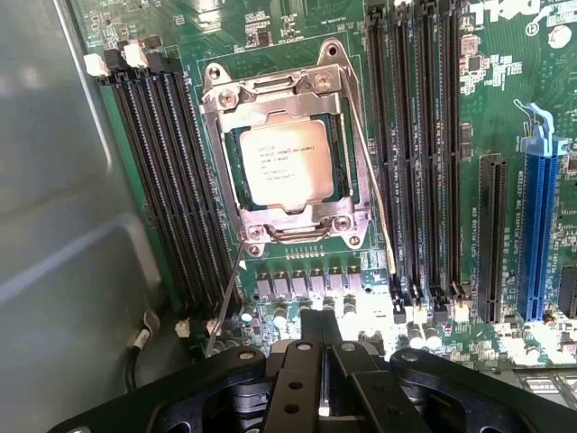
<question>how far away is the green board @ <271, 27> from the camera in this shot
Measure in centimeters. Number only.</question>
<answer>15.8</answer>
<question>What's the camera's distance to the lowered cpu cover @ <224, 153> (centimeters)? Number only.</question>
<answer>18.1</answer>
<question>What's the camera depth reading for the thin locking lever @ <371, 180> (centimeters)? Number only.</question>
<answer>17.5</answer>
<question>How far is the lowered cpu cover @ <224, 153> located from the thin locking lever @ <371, 180> (centimeters)? Number only.</question>
<answer>7.5</answer>
<question>depth from camera for the spot at <377, 318>
Measure in centimeters. Number only.</question>
<answer>20.7</answer>
<question>Not the pixel distance, the real one: how far is the spot at <539, 68> from the green board @ <271, 27> (centimeters)? Number only.</question>
<answer>11.7</answer>
